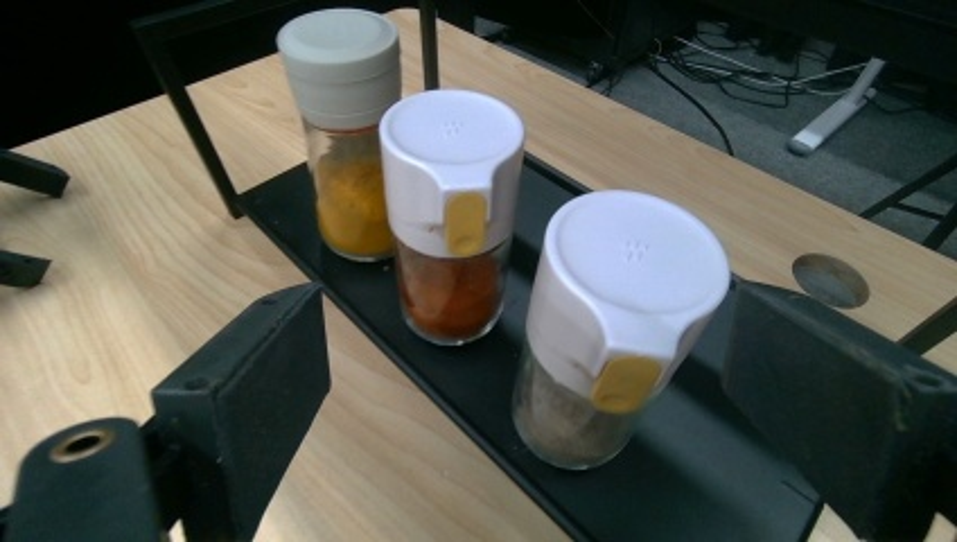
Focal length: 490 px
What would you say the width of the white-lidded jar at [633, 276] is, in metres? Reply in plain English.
0.051 metres wide.

